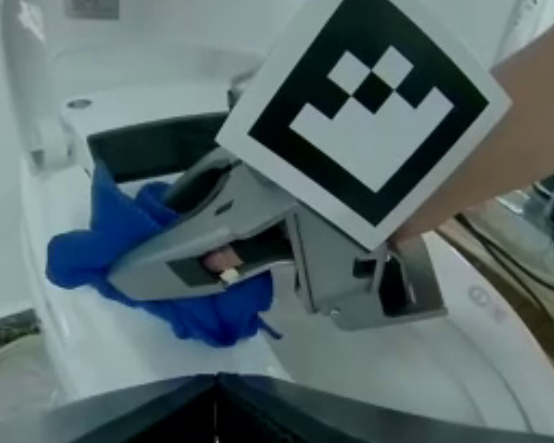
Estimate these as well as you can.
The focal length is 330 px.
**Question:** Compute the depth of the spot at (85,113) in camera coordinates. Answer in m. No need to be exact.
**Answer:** 0.23 m, roughly.

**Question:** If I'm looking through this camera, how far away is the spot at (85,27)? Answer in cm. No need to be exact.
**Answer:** Looks like 22 cm.

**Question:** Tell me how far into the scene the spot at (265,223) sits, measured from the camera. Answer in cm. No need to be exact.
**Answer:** Somewhere near 12 cm.

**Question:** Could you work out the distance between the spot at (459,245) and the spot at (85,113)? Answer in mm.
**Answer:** It comes to 1135 mm.

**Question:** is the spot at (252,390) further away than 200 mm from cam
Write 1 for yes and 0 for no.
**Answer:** 0

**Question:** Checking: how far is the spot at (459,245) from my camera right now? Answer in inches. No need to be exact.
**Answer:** Approximately 41 in.

